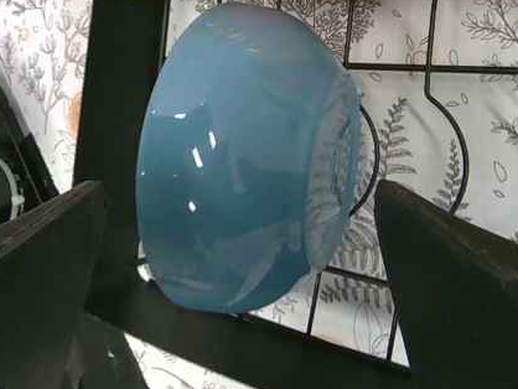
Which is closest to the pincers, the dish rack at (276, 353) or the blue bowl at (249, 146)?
The blue bowl.
